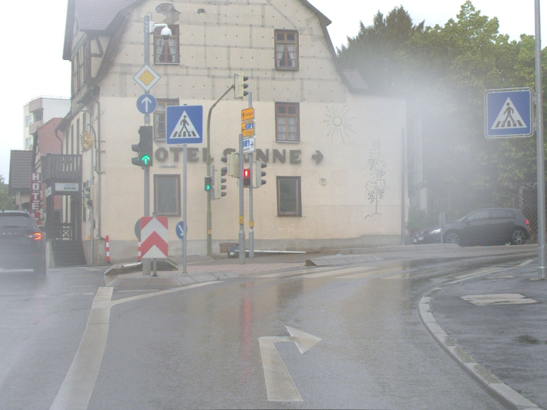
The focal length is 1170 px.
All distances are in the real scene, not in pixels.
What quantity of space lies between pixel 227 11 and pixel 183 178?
23.1 ft

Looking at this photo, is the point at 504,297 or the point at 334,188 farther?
the point at 334,188

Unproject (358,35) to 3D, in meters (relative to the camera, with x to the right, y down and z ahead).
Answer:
(4.66, -9.19, 63.90)

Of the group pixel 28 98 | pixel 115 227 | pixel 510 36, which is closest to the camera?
pixel 28 98

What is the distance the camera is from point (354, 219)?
48.6m

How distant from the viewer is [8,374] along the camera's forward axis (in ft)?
32.2

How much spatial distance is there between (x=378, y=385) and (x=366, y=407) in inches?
37.5

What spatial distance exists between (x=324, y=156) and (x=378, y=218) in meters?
3.50

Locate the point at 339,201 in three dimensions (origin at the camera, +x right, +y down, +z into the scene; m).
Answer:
(2.72, -0.15, 48.54)

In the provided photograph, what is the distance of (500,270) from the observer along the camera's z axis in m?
23.7

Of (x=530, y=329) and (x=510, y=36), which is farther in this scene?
(x=510, y=36)

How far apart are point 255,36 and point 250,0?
4.85 ft

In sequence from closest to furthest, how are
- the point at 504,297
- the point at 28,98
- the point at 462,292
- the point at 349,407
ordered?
1. the point at 349,407
2. the point at 504,297
3. the point at 462,292
4. the point at 28,98

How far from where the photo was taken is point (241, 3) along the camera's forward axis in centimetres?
4788

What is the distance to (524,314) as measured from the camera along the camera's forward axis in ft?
46.8

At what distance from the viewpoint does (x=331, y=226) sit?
4841cm

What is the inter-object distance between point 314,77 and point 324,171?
3.91 meters

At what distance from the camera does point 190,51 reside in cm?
4722

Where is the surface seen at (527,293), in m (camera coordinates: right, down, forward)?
(3.64, 1.26, 16.74)

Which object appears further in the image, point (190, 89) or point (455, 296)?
point (190, 89)

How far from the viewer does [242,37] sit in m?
47.8

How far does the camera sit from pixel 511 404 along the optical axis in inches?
326

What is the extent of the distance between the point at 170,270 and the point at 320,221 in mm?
22372
